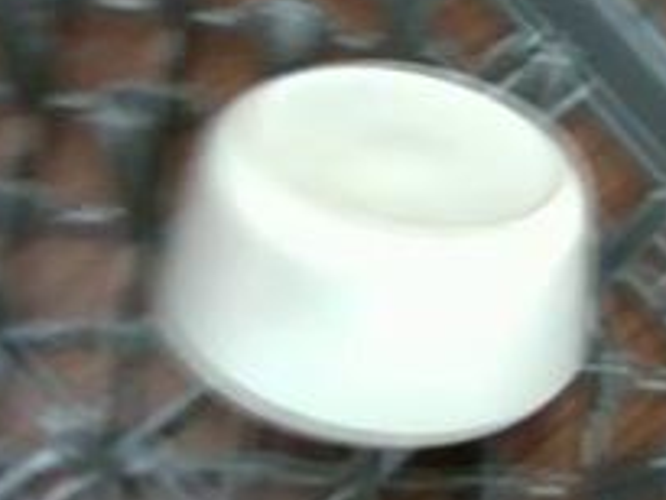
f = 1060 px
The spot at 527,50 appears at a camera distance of 390mm.
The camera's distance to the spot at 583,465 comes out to 346mm.
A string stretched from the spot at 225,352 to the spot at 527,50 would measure 186mm.
